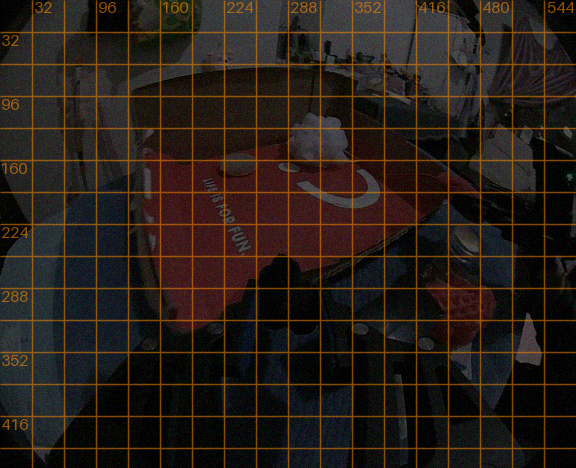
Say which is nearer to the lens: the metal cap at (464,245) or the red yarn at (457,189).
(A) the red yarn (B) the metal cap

B

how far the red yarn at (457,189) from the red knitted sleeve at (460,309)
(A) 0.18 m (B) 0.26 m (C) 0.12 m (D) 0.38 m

C

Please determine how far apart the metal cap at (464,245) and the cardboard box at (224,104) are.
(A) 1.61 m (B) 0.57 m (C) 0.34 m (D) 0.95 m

C

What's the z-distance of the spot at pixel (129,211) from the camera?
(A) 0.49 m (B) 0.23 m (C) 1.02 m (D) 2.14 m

B

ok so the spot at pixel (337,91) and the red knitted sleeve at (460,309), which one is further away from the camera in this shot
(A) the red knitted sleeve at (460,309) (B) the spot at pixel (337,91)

B

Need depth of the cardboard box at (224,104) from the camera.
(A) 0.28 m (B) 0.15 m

A

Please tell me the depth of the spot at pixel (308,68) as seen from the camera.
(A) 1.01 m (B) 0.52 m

A

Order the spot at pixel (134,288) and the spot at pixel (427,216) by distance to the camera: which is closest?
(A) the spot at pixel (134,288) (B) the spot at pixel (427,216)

A

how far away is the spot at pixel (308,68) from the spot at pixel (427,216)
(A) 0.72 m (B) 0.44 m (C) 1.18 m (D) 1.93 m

C

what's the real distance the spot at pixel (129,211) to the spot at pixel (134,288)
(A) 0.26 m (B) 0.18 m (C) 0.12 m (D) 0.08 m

C

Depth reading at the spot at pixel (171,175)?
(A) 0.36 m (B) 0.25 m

B

